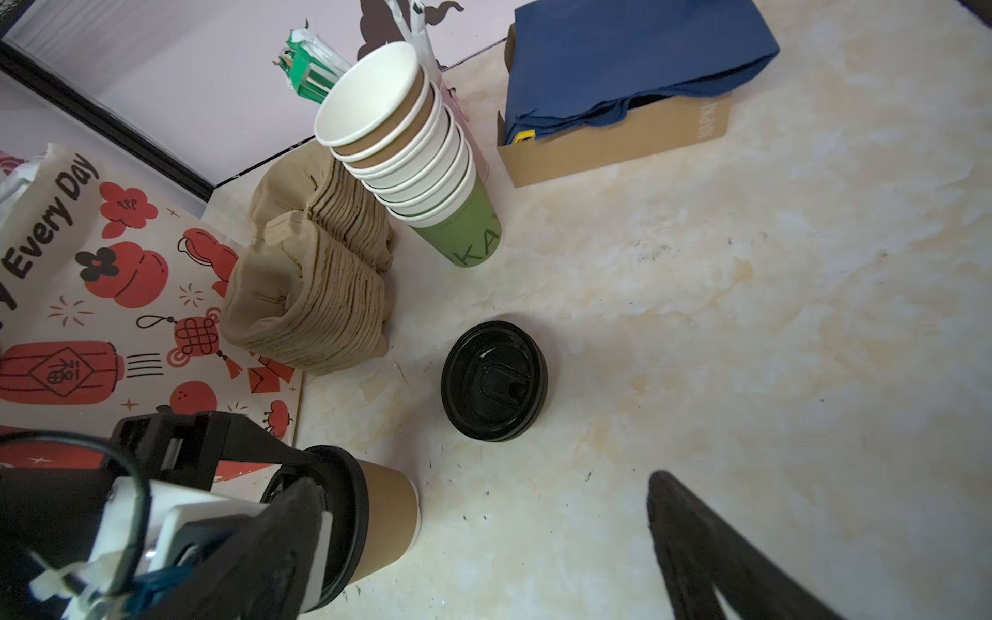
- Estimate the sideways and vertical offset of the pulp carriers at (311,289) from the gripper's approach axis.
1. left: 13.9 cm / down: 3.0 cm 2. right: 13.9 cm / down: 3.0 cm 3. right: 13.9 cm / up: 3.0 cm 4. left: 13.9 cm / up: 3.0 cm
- 1. left: 13.9 cm / down: 3.0 cm
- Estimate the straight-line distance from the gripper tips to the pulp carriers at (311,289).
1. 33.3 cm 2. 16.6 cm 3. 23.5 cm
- 3. 23.5 cm
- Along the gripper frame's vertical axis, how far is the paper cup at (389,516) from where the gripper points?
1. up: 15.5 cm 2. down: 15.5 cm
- 2. down: 15.5 cm
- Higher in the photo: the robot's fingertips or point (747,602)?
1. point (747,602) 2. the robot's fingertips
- 2. the robot's fingertips
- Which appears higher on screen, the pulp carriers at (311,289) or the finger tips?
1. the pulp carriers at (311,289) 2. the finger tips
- 1. the pulp carriers at (311,289)
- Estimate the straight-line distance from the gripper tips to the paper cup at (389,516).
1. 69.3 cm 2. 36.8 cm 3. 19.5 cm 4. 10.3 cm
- 3. 19.5 cm
